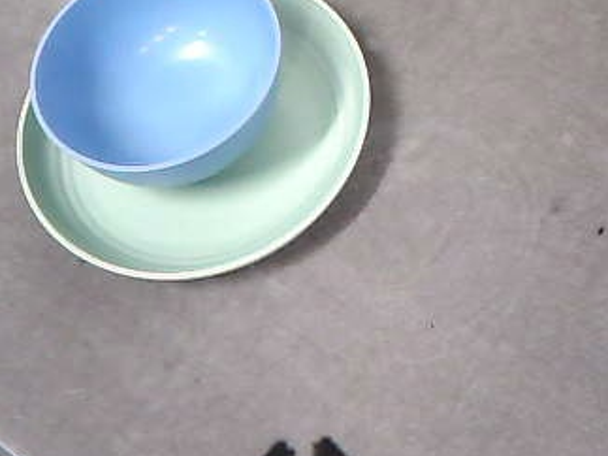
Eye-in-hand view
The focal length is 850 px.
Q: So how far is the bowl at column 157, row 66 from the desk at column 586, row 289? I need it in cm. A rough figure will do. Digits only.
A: 27
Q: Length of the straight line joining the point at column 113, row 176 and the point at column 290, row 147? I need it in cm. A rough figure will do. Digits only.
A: 10
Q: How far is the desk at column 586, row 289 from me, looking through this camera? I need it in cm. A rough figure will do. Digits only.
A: 42
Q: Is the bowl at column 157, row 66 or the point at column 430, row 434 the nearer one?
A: point at column 430, row 434
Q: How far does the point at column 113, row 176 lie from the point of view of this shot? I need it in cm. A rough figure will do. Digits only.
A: 44
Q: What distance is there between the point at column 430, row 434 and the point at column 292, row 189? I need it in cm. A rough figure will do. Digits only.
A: 15
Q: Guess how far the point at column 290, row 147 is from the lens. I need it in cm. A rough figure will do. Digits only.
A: 47
